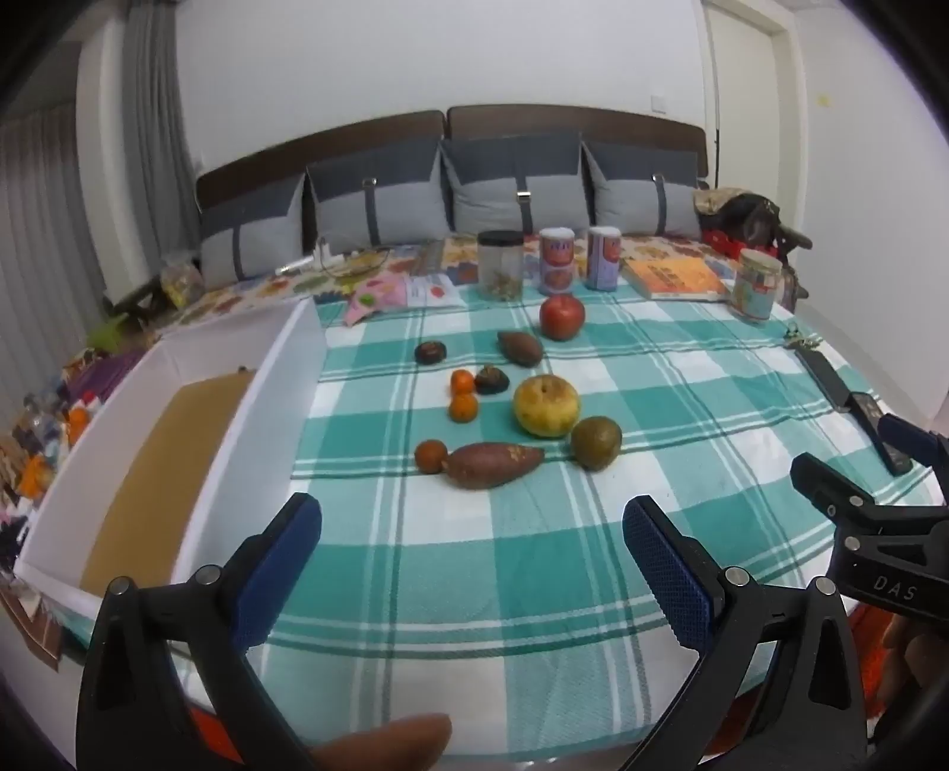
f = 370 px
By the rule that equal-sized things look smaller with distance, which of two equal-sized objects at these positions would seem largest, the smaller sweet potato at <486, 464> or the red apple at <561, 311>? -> the smaller sweet potato
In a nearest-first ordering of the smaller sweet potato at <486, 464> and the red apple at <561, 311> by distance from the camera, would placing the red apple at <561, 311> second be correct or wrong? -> correct
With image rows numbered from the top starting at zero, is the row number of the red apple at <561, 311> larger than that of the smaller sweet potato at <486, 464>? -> no
